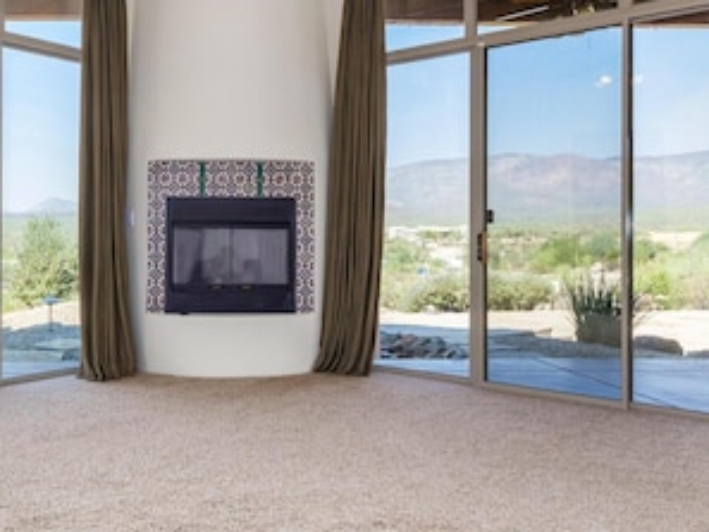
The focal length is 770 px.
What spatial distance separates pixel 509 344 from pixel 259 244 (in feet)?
5.89

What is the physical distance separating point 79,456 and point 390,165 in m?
3.24

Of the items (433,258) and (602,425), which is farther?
(433,258)

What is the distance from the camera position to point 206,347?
213 inches

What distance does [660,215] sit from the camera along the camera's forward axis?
4.87 m

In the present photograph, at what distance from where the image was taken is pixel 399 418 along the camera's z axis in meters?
4.48

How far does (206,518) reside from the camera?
2.79 m

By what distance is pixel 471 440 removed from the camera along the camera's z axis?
162 inches

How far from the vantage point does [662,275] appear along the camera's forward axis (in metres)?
4.87

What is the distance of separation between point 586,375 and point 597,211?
1015 millimetres

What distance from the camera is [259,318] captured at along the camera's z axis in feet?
18.1

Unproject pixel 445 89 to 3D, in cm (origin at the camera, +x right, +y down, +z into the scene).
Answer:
(60, -124, 558)

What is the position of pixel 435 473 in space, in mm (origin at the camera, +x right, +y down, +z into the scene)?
(326, 893, 3511)

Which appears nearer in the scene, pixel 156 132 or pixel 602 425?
pixel 602 425

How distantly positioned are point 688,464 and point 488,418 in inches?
40.6

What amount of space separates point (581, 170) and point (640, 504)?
2.41 meters

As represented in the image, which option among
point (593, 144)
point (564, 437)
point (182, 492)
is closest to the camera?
point (182, 492)

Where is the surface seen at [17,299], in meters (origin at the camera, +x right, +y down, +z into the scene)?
(-2.25, 0.23, 4.90)

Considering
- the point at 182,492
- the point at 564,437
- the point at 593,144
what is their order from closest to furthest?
the point at 182,492
the point at 564,437
the point at 593,144

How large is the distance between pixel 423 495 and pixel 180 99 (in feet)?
11.0

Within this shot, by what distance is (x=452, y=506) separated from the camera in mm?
3092

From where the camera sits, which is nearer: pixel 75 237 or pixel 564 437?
pixel 564 437

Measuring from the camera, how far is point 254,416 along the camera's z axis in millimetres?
4372
